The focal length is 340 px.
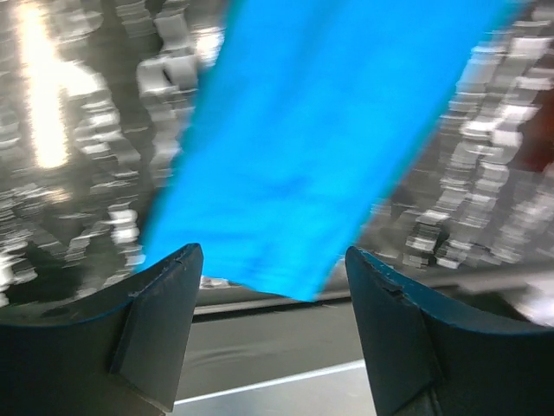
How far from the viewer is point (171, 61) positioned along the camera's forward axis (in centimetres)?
20.9

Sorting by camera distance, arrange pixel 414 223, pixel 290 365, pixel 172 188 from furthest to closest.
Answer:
1. pixel 290 365
2. pixel 414 223
3. pixel 172 188

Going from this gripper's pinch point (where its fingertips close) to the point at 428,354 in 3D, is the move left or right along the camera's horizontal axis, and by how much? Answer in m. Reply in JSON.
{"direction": "right", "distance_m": 0.034}

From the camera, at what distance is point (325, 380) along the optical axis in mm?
469

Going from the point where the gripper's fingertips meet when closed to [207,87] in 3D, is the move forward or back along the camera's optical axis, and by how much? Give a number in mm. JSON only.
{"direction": "forward", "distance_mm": 72}

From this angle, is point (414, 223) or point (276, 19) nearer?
point (276, 19)

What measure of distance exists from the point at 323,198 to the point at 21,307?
25.9cm

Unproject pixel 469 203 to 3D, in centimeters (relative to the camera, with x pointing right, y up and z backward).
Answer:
(21.7, 0.9, -38.0)

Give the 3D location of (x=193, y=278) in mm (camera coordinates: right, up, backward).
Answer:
(-34, -27, -136)

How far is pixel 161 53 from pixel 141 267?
16.6 centimetres

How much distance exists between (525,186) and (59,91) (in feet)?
1.555

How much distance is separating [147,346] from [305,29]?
210mm

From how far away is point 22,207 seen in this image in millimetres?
223

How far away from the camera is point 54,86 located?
0.195 metres

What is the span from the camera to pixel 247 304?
34.4 centimetres

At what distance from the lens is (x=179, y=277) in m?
0.115

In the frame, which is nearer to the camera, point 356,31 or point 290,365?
point 356,31

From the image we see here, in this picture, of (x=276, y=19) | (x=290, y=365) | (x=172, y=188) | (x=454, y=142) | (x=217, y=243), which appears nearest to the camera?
(x=276, y=19)

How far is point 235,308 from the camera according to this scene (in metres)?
0.342

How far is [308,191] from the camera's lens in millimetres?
290

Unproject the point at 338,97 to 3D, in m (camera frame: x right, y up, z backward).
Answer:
(0.045, 0.085, -0.253)

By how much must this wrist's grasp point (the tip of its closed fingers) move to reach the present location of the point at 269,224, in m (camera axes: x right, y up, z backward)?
(-0.006, 0.007, -0.144)

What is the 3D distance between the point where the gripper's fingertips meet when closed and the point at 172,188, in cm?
12.8

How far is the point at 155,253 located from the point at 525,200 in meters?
0.432

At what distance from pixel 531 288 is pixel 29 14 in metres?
0.698

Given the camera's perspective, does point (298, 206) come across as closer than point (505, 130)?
Yes

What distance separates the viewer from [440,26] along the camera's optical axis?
0.793 feet
